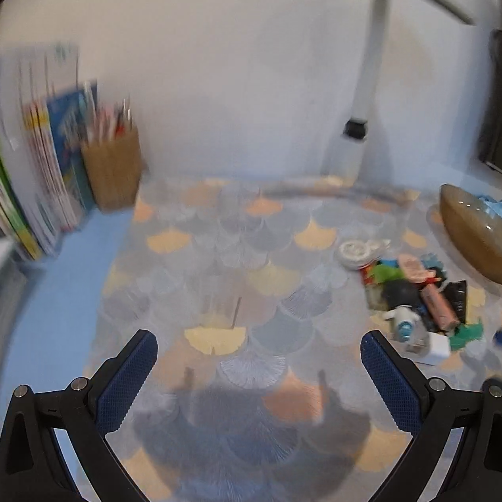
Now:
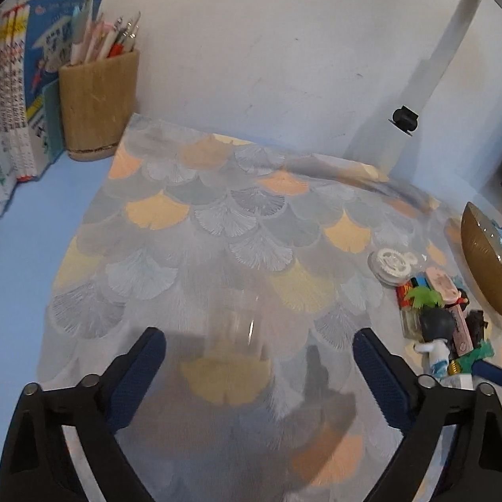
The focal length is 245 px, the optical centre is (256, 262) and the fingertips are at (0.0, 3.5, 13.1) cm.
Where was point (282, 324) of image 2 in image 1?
[255, 304]
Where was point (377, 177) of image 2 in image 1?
[341, 185]
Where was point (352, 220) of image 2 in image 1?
[319, 224]
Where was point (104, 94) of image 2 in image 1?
[118, 163]
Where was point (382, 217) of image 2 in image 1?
[348, 217]
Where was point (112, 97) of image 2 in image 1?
[124, 164]
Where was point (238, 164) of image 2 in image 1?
[225, 199]
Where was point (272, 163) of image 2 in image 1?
[251, 193]
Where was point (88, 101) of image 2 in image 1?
[107, 169]
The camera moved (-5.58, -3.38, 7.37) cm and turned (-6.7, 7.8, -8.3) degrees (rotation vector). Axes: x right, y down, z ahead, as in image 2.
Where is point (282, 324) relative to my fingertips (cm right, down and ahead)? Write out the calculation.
In image 1: (255, 304)
Lens distortion: small
With the camera's turn undone = (255, 304) rotated by (6.7, -7.8, 8.3) degrees = (218, 272)
Disparity in x = 218 - 282 = -64 px
Pixels from centre = 218 - 256 = -38 px
Depth = (focal length * move right - pixels from centre * move ahead) / disparity = (245 * (-5.58) - (-38) * 7.37) / (-64) = (-1367.1 - (-280.06)) / (-64) = -1087.04 / (-64) = 17.0 cm
Right of the camera = (x - centre x) * depth / focal length = (282 - 256) * 17.0 / 245 = 1.8 cm
Down from the camera = (y - centre y) * depth / focal length = (324 - 262) * 17.0 / 245 = 4.3 cm
Offset = (right, down, depth) - fingertips = (1.8, 4.3, 17.0) - (0.0, 3.5, 13.1) = (1.8, 0.8, 3.9) cm
Between the fingers? no
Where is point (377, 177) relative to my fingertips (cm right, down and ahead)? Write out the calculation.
In image 1: (341, 185)
Lens distortion: too large to triangulate
Depth by eye ≈ 28.3 cm
Right of the camera ≈ 16.1 cm
Down from the camera ≈ -11.4 cm
Offset = (right, down, depth) - fingertips = (16.1, -11.4, 28.3) - (0.0, 3.5, 13.1) = (16.1, -14.9, 15.2) cm
Between the fingers? no
